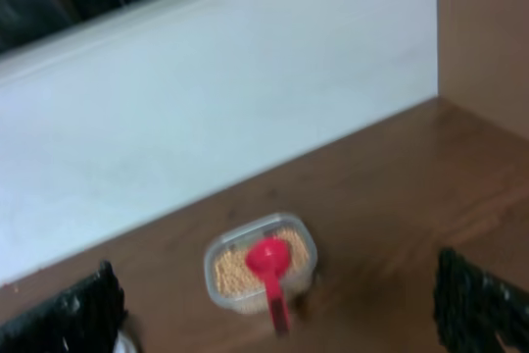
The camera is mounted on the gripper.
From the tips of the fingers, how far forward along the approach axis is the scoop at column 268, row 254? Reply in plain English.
Looking down the gripper's axis, the fingertips are behind the scoop at column 268, row 254 by 28.9 centimeters.
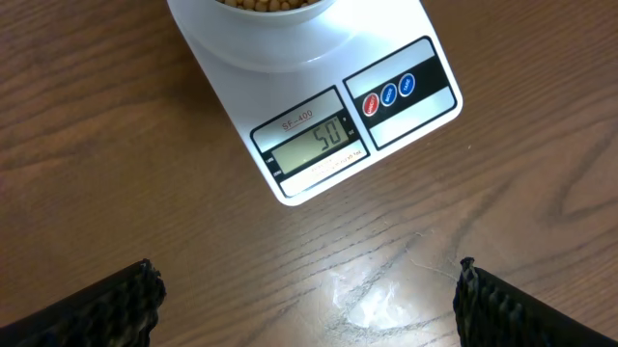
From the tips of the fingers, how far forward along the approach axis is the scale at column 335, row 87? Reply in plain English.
Looking down the gripper's axis, the fingertips are behind the scale at column 335, row 87 by 14.7 centimeters.
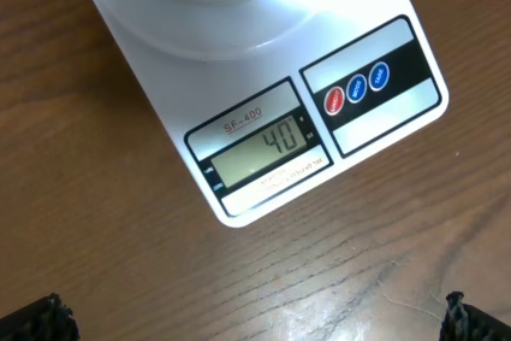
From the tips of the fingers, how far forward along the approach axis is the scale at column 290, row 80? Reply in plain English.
Looking down the gripper's axis, the fingertips are behind the scale at column 290, row 80 by 14.7 centimeters.
